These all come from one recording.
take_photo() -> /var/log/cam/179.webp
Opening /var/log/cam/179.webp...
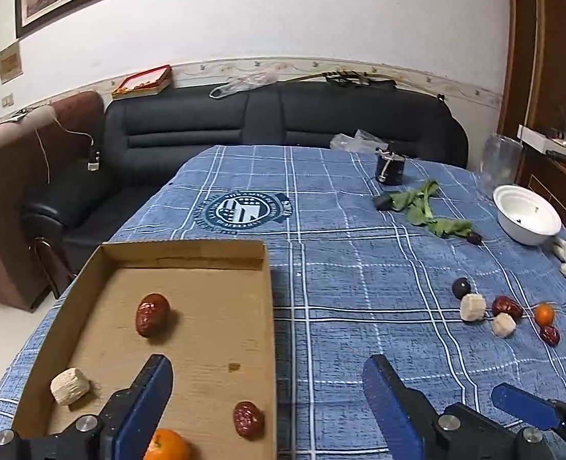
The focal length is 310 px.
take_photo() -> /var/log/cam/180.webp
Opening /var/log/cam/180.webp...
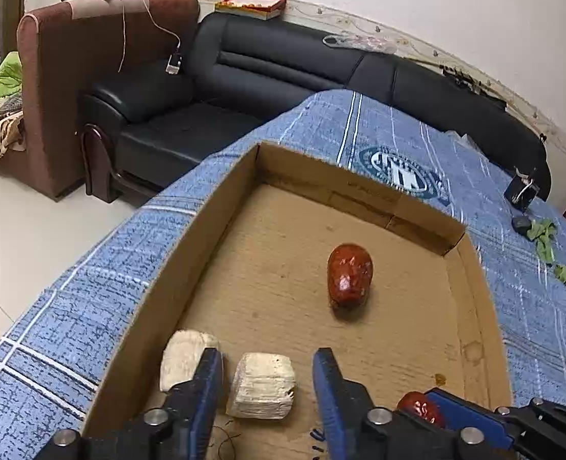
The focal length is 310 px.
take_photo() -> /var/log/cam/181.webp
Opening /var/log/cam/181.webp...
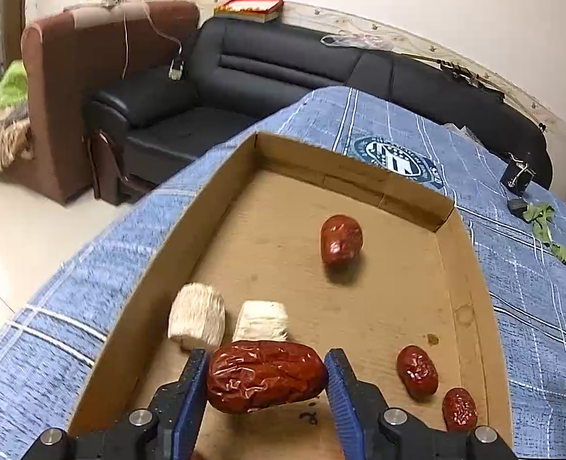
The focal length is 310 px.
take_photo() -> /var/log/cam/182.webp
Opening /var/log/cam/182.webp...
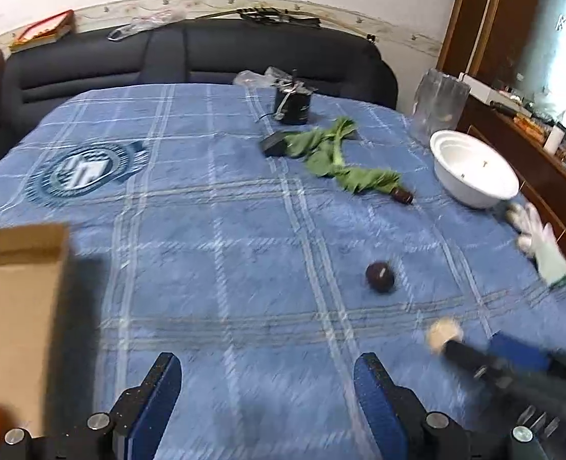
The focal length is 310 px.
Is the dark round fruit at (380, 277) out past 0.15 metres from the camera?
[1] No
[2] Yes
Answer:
[2]
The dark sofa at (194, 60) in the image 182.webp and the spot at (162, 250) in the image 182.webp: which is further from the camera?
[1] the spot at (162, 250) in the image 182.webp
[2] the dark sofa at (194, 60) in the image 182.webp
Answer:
[2]
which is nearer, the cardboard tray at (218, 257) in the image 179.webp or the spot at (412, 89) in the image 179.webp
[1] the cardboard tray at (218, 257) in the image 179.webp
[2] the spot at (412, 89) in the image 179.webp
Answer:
[1]
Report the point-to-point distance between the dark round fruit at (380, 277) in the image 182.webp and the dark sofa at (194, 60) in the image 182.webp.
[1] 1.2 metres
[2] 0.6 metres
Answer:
[1]
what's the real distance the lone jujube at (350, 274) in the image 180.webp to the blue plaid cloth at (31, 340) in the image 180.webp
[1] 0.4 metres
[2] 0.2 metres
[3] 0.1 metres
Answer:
[2]
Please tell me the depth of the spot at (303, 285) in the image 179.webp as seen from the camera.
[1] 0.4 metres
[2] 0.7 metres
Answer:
[1]
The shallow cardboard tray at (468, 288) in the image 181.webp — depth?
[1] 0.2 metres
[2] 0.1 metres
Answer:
[1]
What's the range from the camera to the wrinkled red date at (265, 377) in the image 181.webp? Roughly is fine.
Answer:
0.1 metres
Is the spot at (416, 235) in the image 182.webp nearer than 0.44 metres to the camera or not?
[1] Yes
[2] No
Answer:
[1]
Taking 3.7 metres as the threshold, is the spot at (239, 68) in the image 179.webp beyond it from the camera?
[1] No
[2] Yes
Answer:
[1]
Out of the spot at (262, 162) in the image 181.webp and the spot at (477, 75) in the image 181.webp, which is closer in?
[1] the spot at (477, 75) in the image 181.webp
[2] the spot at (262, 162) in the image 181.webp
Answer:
[2]
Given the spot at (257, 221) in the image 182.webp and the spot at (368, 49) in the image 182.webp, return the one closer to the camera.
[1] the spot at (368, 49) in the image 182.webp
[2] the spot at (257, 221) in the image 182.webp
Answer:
[2]
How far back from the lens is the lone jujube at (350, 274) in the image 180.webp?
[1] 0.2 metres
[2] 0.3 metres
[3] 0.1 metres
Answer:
[1]
